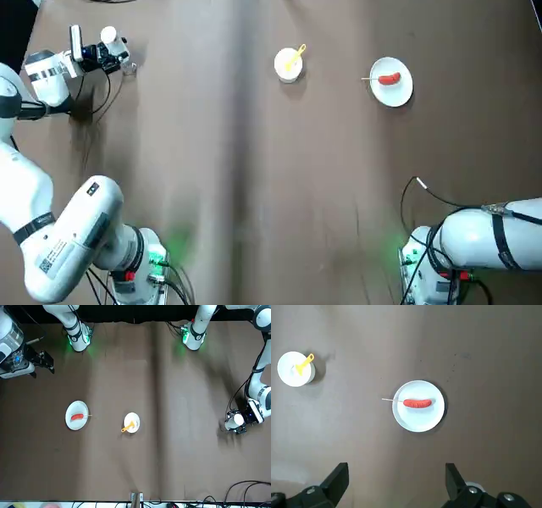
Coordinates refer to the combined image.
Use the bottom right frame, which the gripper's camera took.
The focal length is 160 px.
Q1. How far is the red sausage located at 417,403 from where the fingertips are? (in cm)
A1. Around 42.1 centimeters to the red sausage located at 417,403.

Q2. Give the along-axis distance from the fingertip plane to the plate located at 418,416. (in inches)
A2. The plate located at 418,416: 17.4 inches.

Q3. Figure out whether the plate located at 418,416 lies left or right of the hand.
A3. Pretty sure it's right.

